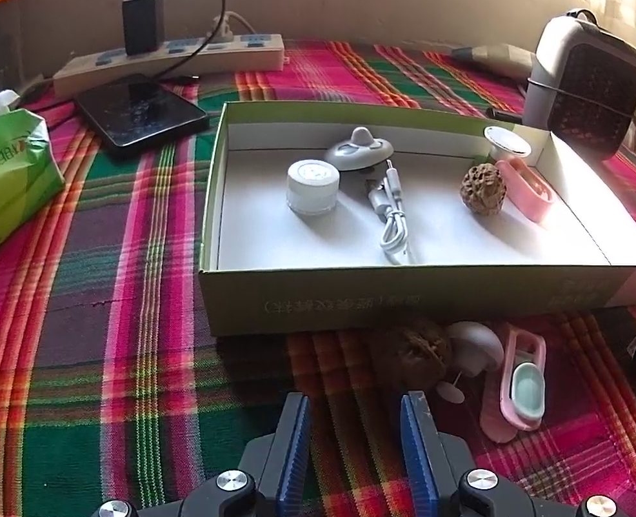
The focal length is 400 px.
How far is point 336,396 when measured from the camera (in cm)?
13.8

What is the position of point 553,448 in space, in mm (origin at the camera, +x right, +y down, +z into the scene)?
(93, 74, 124)

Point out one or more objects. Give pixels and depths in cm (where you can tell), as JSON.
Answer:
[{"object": "pink clip", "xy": [529, 190], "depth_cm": 22.1}, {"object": "cable", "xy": [387, 212]}, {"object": "pink holder", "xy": [520, 387], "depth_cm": 12.0}, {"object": "walnut", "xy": [482, 190], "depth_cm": 20.7}, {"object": "shallow green-and-white box", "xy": [420, 303], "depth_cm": 15.0}, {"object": "power strip", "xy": [175, 54], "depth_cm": 35.2}]

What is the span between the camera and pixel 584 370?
5.94 inches

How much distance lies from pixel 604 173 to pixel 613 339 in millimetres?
233

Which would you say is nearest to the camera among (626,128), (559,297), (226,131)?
(559,297)

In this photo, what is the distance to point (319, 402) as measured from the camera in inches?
5.35

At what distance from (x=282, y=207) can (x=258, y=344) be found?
0.084 m

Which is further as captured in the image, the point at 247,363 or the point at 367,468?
the point at 247,363

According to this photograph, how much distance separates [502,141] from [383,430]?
0.201m

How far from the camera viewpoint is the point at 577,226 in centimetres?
23.2

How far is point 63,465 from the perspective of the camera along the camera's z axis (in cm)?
10.8

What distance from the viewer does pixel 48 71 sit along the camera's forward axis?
42.9cm

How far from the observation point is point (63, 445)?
0.113 metres

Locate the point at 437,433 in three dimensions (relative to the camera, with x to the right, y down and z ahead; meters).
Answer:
(0.030, 0.044, 0.089)

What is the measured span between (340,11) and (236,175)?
0.415 metres

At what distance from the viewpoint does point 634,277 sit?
161 mm

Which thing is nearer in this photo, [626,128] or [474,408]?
[474,408]
